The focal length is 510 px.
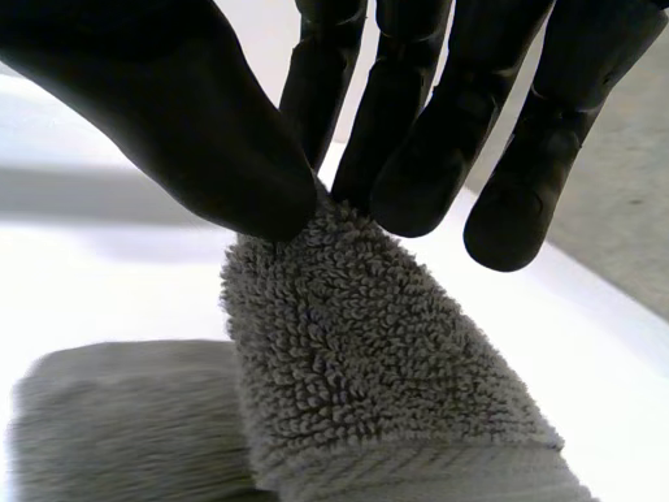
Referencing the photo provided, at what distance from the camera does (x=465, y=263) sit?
50.5cm

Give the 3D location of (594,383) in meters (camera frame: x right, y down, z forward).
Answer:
(0.196, 0.100, 0.379)

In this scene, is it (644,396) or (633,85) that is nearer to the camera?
(644,396)

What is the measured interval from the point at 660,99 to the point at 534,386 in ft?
1.47

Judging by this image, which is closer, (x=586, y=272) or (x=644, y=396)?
(x=644, y=396)

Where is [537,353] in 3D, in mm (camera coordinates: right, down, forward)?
(156, 78, 387)

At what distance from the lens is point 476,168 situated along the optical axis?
80.0 centimetres

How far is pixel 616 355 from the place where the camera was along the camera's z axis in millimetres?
441

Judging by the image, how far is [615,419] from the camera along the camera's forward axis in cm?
34.1

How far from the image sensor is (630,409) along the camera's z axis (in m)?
0.36

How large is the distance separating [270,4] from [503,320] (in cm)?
46.6

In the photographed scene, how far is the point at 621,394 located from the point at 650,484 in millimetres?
96

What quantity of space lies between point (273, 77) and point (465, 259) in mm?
361

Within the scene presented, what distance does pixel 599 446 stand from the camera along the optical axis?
0.31 m

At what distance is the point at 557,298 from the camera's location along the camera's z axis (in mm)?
514

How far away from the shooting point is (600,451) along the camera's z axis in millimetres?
302

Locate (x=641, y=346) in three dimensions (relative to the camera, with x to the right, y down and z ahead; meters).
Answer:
(0.295, 0.092, 0.482)

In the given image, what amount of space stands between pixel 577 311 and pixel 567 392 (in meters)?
0.17

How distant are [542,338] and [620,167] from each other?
1.106 ft

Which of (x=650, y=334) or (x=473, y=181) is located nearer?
(x=650, y=334)

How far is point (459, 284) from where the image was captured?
449mm
